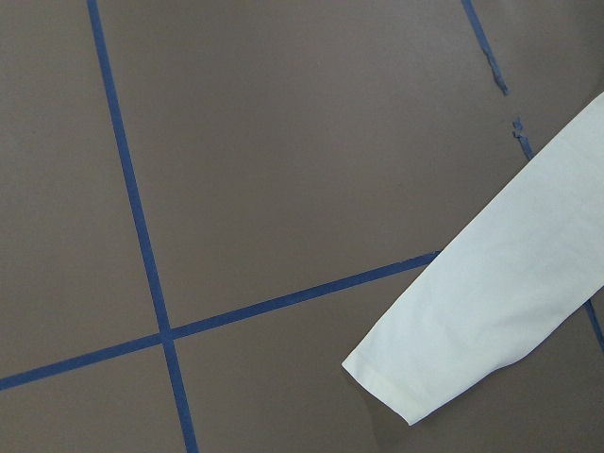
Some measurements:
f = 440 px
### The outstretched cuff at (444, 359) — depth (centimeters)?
40.7 cm.

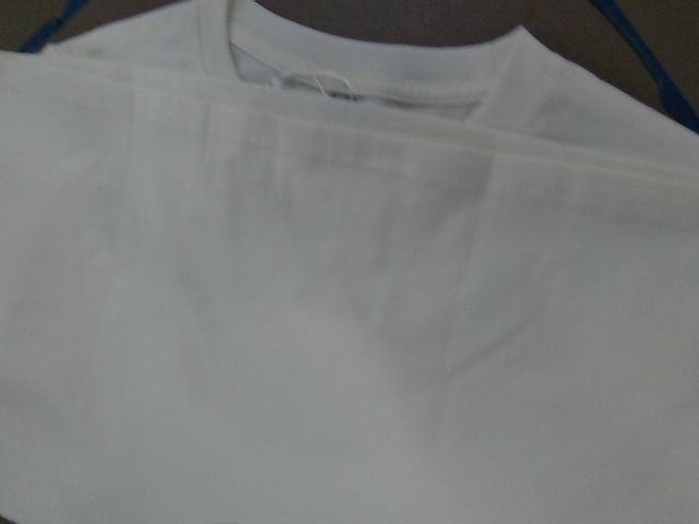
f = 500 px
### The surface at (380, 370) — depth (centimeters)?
26.8 cm.

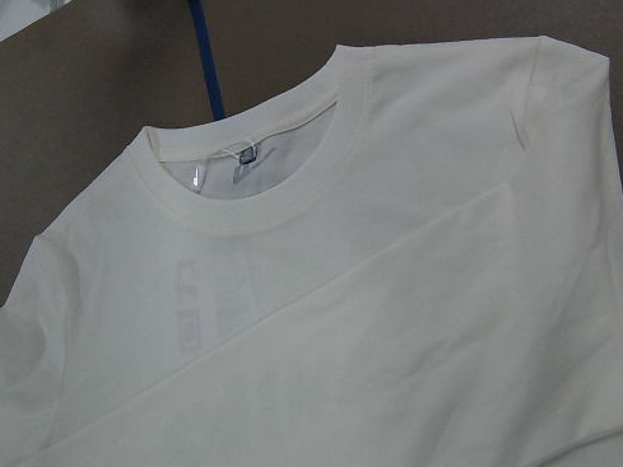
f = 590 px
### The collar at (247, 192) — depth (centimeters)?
42.3 cm.

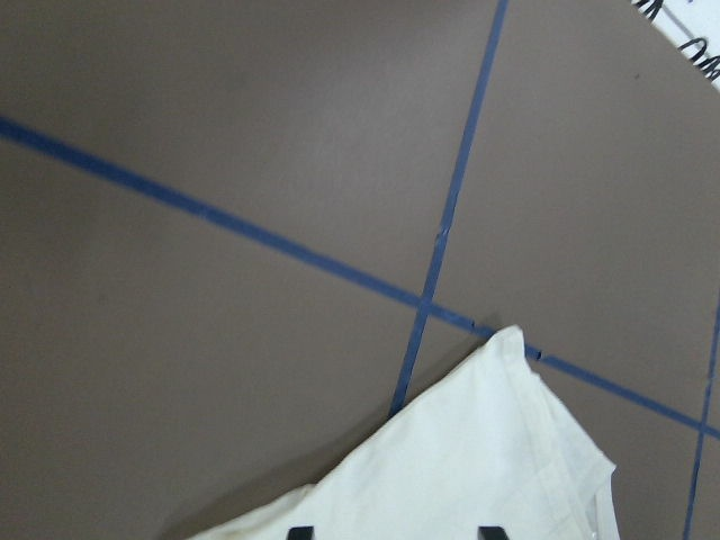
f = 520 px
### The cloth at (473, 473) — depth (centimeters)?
38.7 cm.

